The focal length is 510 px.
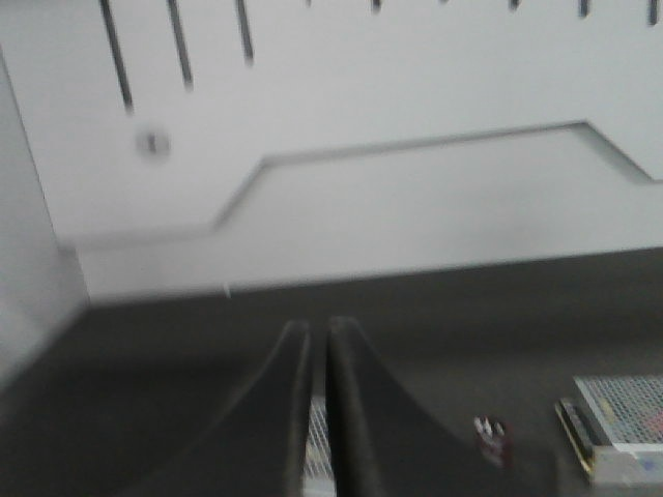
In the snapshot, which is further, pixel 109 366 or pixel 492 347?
pixel 109 366

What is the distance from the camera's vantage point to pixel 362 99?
0.80 m

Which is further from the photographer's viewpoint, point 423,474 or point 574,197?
point 574,197

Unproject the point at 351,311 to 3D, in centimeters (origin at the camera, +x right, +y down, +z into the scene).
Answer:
(5.4, 13.3, 80.6)

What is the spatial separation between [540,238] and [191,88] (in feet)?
2.11

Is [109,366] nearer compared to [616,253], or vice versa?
[109,366]

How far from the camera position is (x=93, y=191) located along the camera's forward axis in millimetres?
862

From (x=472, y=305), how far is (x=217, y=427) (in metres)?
0.75

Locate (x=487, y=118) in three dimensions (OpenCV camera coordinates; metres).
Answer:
(0.267, -0.171, 0.805)

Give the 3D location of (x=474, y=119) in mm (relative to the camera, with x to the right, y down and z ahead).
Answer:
(248, -170, 806)

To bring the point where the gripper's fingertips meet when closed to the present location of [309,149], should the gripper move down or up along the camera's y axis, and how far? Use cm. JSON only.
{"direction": "up", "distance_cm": 15.7}

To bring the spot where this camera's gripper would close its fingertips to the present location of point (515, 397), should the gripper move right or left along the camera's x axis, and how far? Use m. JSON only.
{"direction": "right", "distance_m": 0.215}

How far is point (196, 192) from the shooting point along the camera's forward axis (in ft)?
2.82

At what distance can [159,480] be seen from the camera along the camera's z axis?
6.1 centimetres

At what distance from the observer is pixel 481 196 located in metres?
0.88

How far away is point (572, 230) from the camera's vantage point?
896 mm

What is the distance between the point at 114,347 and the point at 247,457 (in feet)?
2.62

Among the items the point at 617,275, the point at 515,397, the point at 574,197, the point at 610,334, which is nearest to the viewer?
the point at 515,397

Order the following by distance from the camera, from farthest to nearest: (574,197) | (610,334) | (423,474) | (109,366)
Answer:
(574,197)
(109,366)
(610,334)
(423,474)

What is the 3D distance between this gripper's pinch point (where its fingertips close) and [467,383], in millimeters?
527

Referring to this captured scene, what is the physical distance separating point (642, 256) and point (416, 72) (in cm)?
49.8

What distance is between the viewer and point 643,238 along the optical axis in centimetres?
89.9

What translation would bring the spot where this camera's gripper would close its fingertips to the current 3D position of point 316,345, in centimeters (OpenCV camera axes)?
(-0.2, 14.4, 62.9)

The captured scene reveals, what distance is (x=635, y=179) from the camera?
860 mm

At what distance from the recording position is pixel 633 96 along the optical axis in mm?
789

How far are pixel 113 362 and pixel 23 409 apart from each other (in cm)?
12.3

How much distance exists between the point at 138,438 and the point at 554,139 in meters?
0.75
